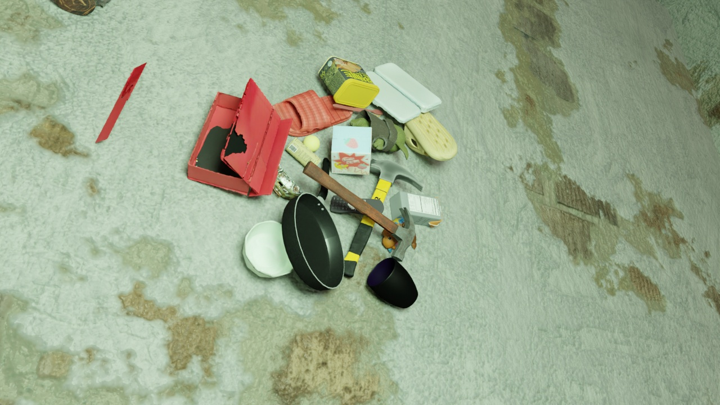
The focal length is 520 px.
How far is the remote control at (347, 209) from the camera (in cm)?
119.5
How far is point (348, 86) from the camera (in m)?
1.29
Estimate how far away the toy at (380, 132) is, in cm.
132.1
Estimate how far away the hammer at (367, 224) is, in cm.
120.6
